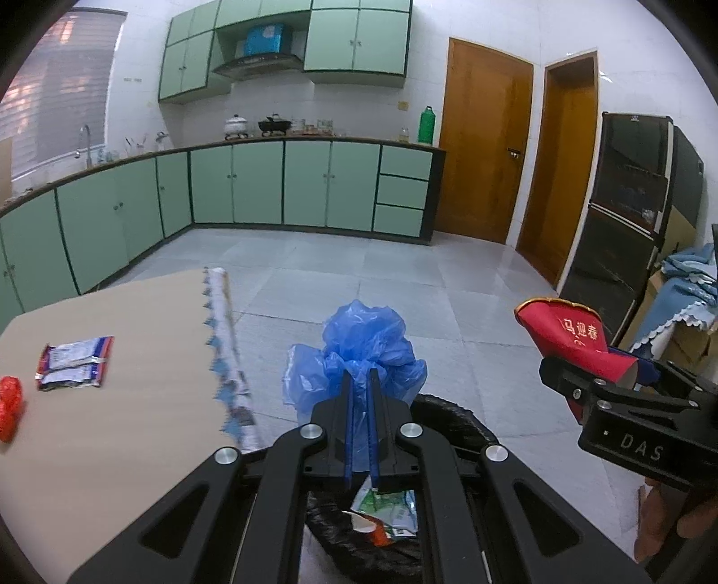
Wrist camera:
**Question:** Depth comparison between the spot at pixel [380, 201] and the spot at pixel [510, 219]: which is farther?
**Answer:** The spot at pixel [510, 219].

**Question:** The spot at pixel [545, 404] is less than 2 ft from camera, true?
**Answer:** Nope.

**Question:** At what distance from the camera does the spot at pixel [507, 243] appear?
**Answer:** 8.0 ft.

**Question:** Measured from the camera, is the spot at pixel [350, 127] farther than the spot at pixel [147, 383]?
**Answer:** Yep.

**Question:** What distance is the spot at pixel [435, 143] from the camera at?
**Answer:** 6.7 ft.

